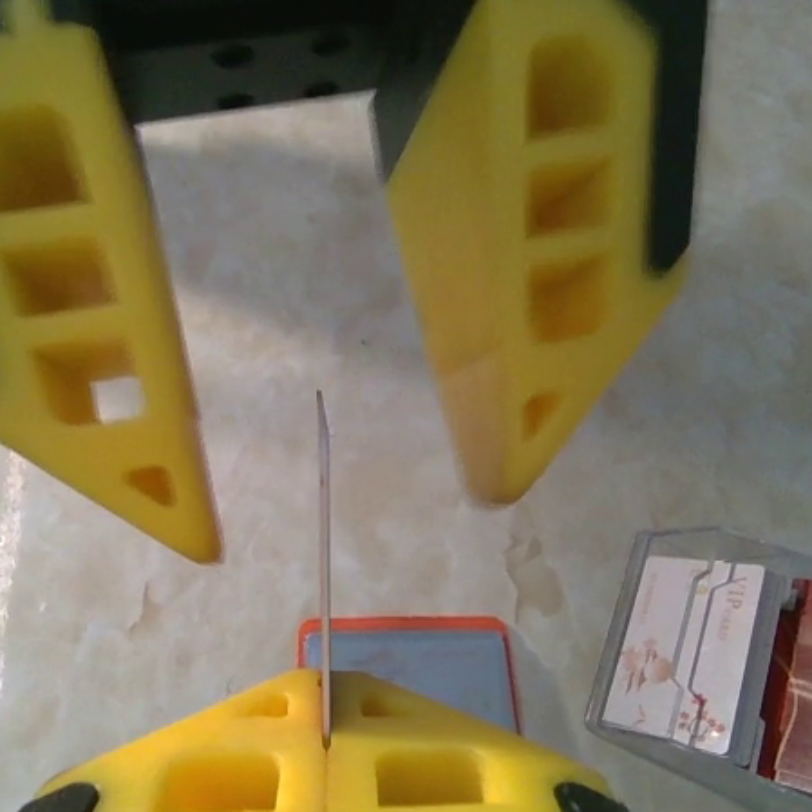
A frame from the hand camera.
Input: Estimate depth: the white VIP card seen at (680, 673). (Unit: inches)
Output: 12.4
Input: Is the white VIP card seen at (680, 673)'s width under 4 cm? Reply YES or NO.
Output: NO
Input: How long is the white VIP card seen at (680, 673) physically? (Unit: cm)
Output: 8.4
